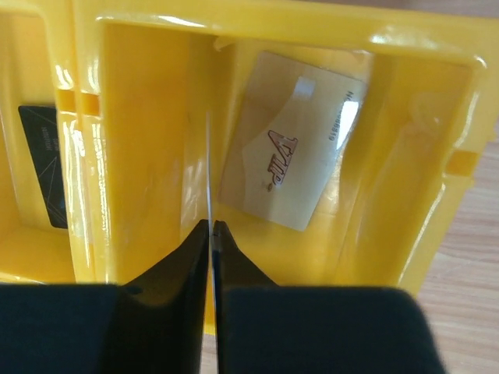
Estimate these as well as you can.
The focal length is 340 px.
Is the edge-on credit card near (209, 172) less than 7 cm from where the fingers end?
Yep
Is the yellow bin near (398, 35) less than 5 cm from where the fingers end?
Nope
